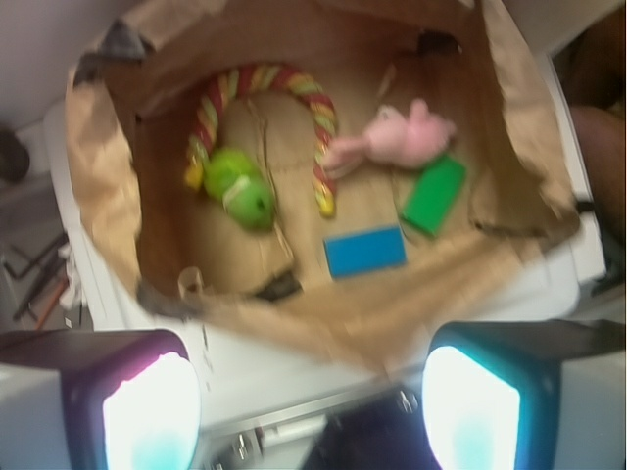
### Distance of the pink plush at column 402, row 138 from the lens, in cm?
23.9 centimetres.

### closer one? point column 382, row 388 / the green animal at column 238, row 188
The green animal at column 238, row 188.

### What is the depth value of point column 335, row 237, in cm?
27.5 centimetres.

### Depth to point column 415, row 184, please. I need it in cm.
27.4 centimetres.

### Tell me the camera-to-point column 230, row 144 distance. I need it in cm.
27.4 centimetres.

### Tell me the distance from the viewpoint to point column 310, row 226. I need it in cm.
28.0 centimetres.

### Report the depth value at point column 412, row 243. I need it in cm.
27.3 centimetres.

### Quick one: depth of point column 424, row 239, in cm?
27.2 centimetres.

